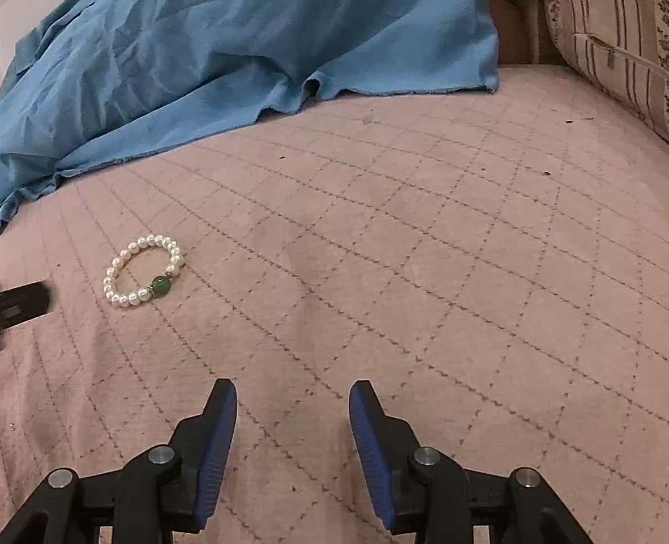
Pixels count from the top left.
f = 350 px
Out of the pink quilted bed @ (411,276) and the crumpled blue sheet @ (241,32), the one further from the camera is the crumpled blue sheet.
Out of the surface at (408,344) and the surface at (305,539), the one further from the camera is the surface at (408,344).
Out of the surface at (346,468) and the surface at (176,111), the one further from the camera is the surface at (176,111).
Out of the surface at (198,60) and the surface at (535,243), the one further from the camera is the surface at (198,60).
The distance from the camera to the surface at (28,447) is 0.135 m.
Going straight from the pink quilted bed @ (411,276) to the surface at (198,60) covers 0.377 m.
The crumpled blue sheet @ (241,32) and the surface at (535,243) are 0.377 m apart.
